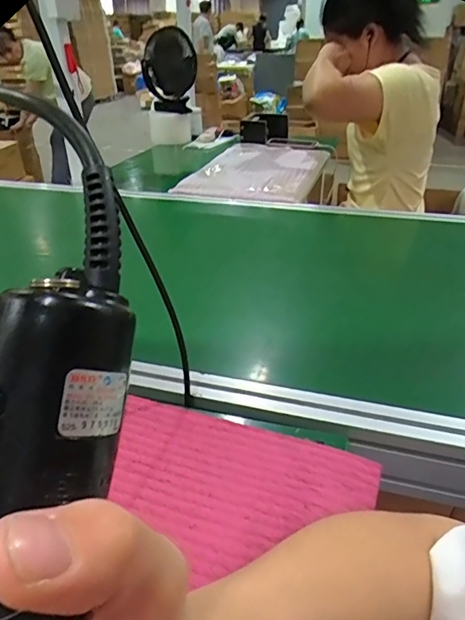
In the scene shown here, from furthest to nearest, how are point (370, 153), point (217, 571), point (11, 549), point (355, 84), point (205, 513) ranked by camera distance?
point (370, 153) > point (355, 84) > point (205, 513) > point (217, 571) > point (11, 549)

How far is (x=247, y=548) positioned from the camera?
339mm

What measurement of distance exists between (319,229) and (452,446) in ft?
1.986

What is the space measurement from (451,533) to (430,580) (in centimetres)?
3.4

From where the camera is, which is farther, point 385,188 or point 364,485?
point 385,188

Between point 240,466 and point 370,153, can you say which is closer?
point 240,466

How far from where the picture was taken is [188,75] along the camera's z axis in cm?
153.5

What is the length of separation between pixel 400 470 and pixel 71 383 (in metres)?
0.428

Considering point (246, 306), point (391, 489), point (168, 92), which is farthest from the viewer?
point (168, 92)

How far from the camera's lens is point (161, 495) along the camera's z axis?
0.378m

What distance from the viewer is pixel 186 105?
1605 mm

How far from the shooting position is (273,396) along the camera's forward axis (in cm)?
49.3

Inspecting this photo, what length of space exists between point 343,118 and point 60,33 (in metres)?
0.681

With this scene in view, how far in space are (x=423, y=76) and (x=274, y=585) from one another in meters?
1.136

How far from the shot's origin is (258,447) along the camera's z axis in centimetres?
42.0

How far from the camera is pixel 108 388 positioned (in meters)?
0.120

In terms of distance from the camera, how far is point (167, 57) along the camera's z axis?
1.438 metres

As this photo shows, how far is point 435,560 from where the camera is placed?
0.270m

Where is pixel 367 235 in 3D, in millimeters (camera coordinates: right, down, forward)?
(275, -152, 949)

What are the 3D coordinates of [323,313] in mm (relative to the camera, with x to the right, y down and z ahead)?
(152, 6, 778)

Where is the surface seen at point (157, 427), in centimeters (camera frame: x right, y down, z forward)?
(-7.2, 11.2, 44.6)

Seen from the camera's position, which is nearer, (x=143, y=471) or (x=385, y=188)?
(x=143, y=471)

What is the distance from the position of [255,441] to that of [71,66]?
3.164 ft
